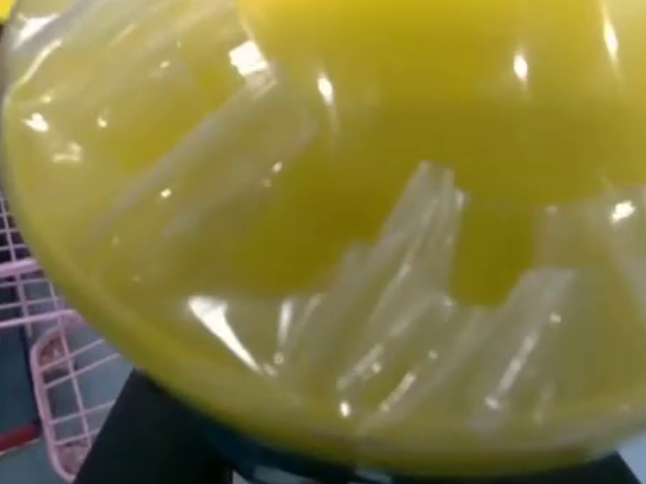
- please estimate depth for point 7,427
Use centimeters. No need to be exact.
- I'd estimate 87 centimeters.
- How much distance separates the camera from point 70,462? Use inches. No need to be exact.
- Estimated at 34 inches.
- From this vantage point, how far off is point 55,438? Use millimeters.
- I'd say 870 millimeters.
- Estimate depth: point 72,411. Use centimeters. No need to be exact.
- Roughly 92 centimeters from the viewpoint.
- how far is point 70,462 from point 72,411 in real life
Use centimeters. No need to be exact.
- 9 centimeters or so.
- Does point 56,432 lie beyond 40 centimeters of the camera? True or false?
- true
